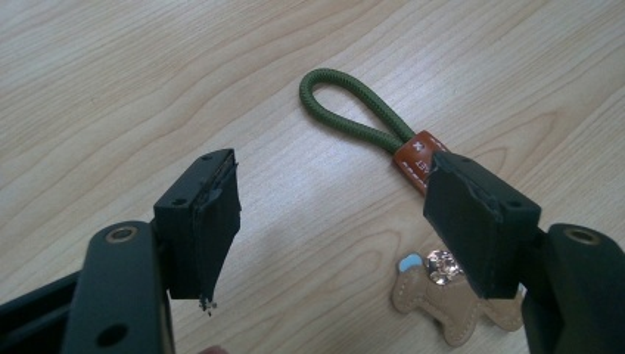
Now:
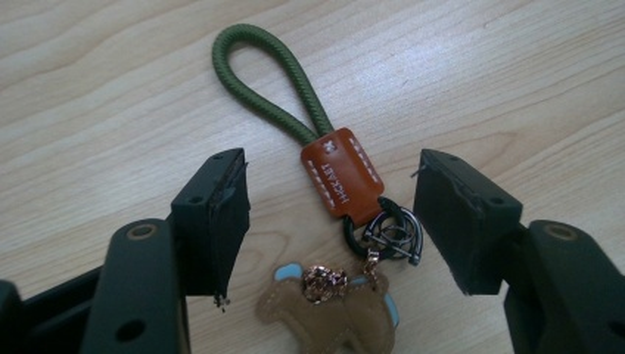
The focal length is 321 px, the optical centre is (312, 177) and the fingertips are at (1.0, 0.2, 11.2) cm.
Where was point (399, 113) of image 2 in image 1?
[458, 115]
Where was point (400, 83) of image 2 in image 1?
[451, 91]
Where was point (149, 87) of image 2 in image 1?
[251, 132]
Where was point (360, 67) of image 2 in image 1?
[416, 85]
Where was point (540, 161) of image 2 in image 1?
[585, 129]
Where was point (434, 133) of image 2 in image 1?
[491, 124]
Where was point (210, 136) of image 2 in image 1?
[310, 161]
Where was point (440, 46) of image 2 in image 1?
[472, 59]
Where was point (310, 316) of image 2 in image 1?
[443, 298]
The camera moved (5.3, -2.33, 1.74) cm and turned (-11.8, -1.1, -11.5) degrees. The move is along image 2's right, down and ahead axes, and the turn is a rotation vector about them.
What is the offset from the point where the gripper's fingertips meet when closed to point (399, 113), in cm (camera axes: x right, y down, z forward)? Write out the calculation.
Same point in image 1: (458, 115)
Lens distortion: small
With the camera's turn undone = (458, 115) rotated by (11.8, 1.1, 11.5) degrees = (491, 76)
Parallax in x = 491 − 399 = 92 px
Pixels from centre = 491 − 312 = 179 px
Depth = (focal length × move right − pixels from centre × move ahead) ÷ parallax = (321 × 5.3 − 179 × 1.74) ÷ 92 = (1701.3 − 311.46) ÷ 92 = 1389.84 ÷ 92 = 15.1 cm
Right of the camera = (x − centre x) × depth ÷ focal length = (399 − 312) × 15.1 ÷ 321 = 4.1 cm
Down from the camera = (y − centre y) × depth ÷ focal length = (113 − 177) × 15.1 ÷ 321 = -3.0 cm
From the fingertips = (right, down, depth) − fingertips = (4.1, -3.0, 15.1) − (1.0, 0.2, 11.2) = (3.1, -3.2, 3.9) cm
If I closed now, would that point be between the fingertips? no
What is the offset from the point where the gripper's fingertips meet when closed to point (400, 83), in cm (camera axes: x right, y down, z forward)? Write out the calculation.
Same point in image 1: (451, 91)
Lens distortion: small
With the camera's turn undone = (451, 91) rotated by (11.8, 1.1, 11.5) degrees = (491, 48)
Parallax in x = 491 − 400 = 91 px
Pixels from centre = 491 − 312 = 179 px
Depth = (focal length × move right − pixels from centre × move ahead) ÷ parallax = (321 × 5.3 − 179 × 1.74) ÷ 91 = (1701.3 − 311.46) ÷ 91 = 1389.84 ÷ 91 = 15.3 cm
Right of the camera = (x − centre x) × depth ÷ focal length = (400 − 312) × 15.3 ÷ 321 = 4.2 cm
Down from the camera = (y − centre y) × depth ÷ focal length = (83 − 177) × 15.3 ÷ 321 = -4.5 cm
From the fingertips = (right, down, depth) − fingertips = (4.2, -4.5, 15.3) − (1.0, 0.2, 11.2) = (3.2, -4.7, 4.1) cm
If I closed now, would that point be between the fingertips? no
